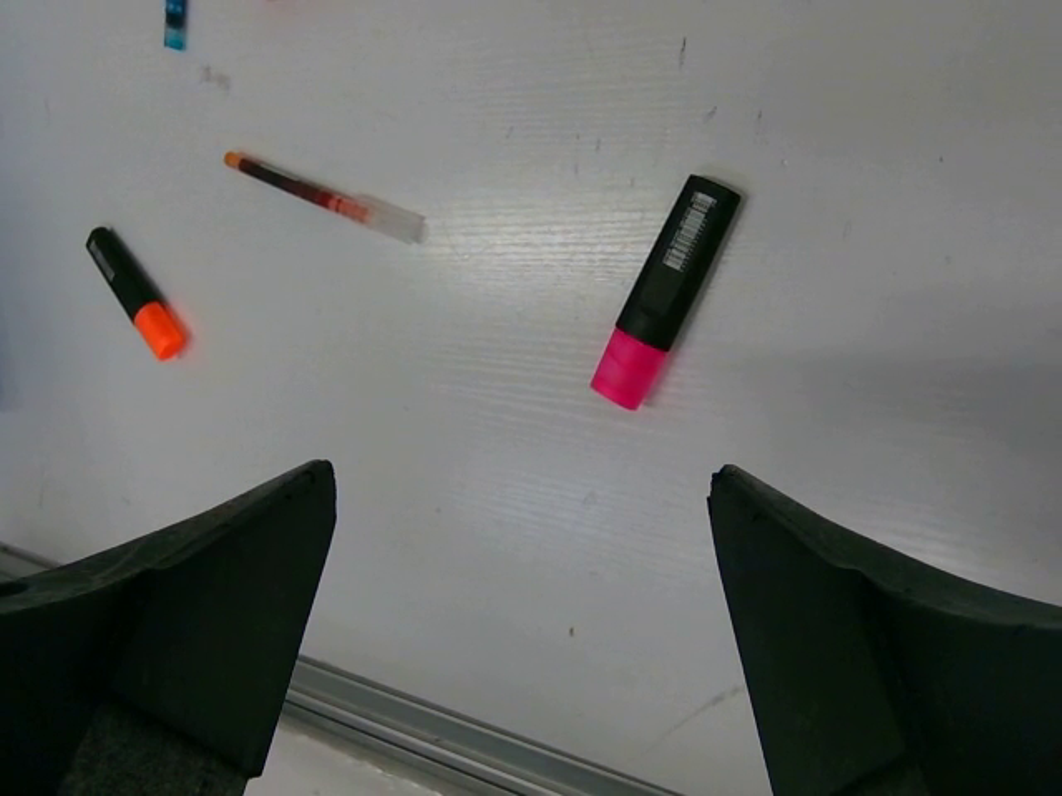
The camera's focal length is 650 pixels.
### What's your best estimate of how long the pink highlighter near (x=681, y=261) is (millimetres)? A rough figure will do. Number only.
104

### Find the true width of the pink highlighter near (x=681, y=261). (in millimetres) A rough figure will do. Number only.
27

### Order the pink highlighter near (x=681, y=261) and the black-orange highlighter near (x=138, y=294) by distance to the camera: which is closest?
pink highlighter

